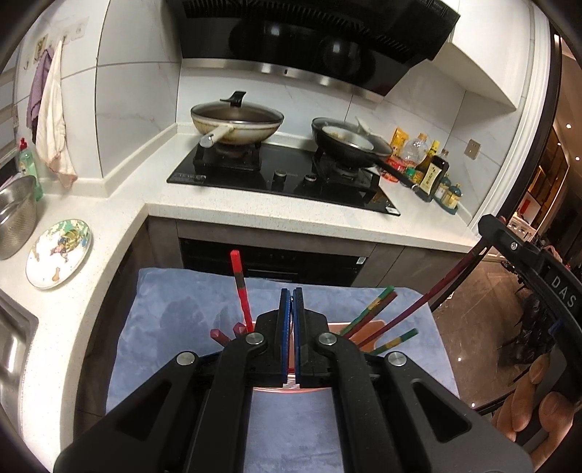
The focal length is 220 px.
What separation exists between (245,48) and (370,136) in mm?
604

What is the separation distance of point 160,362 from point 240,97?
2.359 ft

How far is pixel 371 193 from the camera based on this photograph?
2.526 ft

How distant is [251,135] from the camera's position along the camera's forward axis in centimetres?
61.2

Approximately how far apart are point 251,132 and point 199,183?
21.2 centimetres

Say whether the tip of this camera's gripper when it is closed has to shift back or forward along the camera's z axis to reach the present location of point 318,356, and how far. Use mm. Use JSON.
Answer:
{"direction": "back", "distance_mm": 57}

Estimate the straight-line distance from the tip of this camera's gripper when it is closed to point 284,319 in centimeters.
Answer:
3.4

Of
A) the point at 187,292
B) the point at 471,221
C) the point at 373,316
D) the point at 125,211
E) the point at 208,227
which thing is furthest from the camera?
the point at 471,221

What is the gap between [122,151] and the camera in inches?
19.20

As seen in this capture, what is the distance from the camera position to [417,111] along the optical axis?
88.8 centimetres

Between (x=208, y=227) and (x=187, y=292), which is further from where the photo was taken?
(x=208, y=227)

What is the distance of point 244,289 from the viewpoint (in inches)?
8.29

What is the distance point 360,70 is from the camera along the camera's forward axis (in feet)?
2.228

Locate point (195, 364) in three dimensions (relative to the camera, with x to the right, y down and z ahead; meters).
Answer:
(-0.033, 0.044, 0.063)

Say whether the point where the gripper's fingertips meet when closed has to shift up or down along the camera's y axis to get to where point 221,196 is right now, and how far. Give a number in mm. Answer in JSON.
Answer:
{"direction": "up", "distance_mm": 138}

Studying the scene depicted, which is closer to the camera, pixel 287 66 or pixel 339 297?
pixel 339 297

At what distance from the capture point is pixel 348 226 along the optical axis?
58.7 centimetres

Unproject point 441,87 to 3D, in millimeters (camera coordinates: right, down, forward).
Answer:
(790, -781, 782)

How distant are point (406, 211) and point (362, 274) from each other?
291mm

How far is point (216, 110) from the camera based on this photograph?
600 mm

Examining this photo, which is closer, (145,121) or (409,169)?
(145,121)

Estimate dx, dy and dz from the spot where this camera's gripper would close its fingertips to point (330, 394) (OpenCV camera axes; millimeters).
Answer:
(65, 232, 175)

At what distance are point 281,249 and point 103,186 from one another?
534mm

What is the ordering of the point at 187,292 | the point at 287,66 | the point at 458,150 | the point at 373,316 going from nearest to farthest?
the point at 373,316
the point at 187,292
the point at 287,66
the point at 458,150

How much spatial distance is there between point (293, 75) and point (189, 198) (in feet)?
2.127

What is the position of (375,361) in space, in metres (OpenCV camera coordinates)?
(0.032, 0.047, 0.071)

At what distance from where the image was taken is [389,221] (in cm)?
66.5
